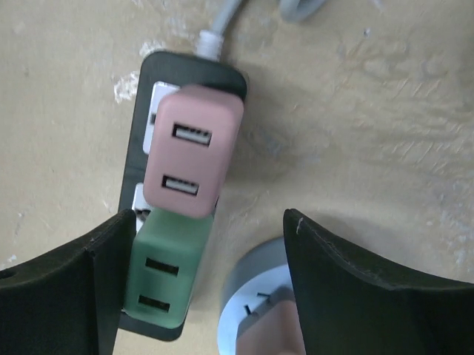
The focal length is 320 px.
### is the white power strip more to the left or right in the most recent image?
Left.

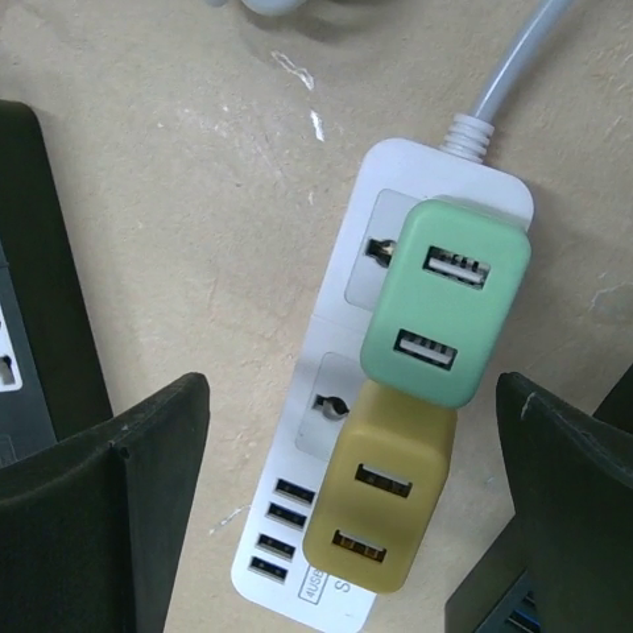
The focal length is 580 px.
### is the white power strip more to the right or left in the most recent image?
Right.

